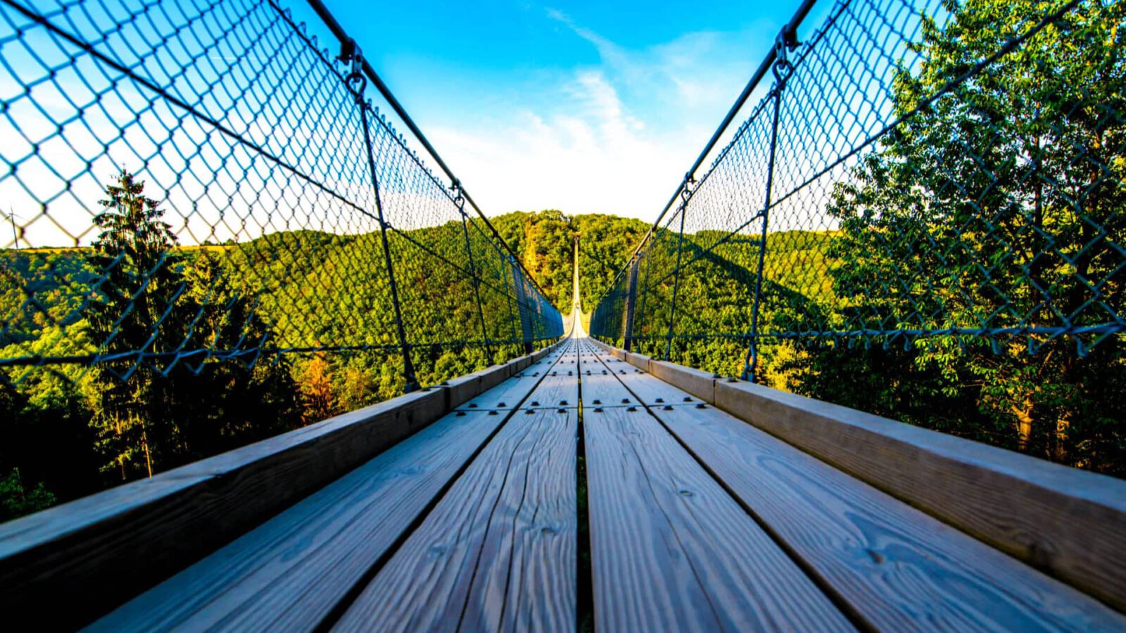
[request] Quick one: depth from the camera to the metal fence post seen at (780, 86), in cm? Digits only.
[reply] 173.0
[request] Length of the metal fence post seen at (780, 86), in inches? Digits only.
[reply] 47.2
